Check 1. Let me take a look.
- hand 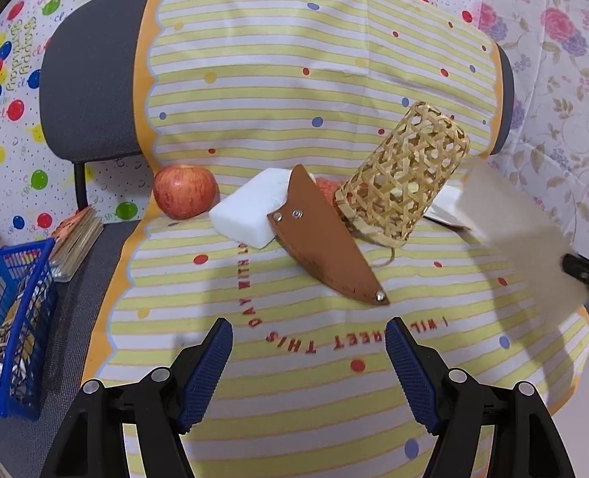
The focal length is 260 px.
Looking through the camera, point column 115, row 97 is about 23.3 cm away.
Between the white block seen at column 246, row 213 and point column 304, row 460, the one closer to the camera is point column 304, row 460.
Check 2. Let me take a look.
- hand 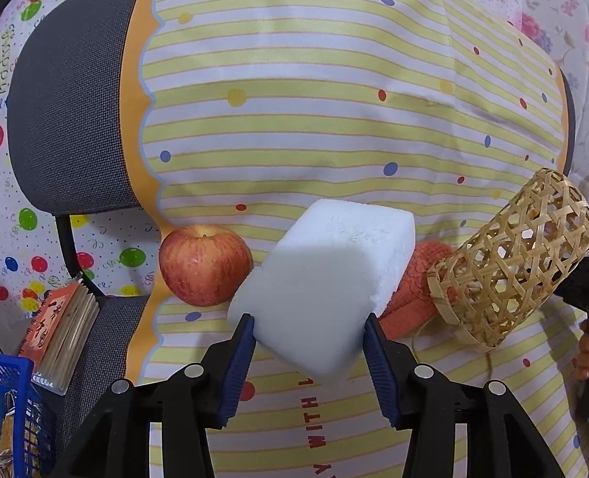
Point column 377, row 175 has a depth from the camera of 21.9 cm.
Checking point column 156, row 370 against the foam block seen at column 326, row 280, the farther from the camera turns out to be point column 156, row 370.
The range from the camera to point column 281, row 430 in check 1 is 12.0 cm.
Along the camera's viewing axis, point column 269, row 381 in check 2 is 15.7 cm out.
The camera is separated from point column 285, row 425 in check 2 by 12.9 cm.
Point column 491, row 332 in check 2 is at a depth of 13.4 cm.
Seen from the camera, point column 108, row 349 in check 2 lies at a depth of 16.7 cm.
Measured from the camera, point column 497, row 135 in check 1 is 35.5 cm away.
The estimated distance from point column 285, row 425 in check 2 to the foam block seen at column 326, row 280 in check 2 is 9.4 cm.
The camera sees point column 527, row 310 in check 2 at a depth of 11.7 cm.
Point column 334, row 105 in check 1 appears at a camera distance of 29.6 cm.
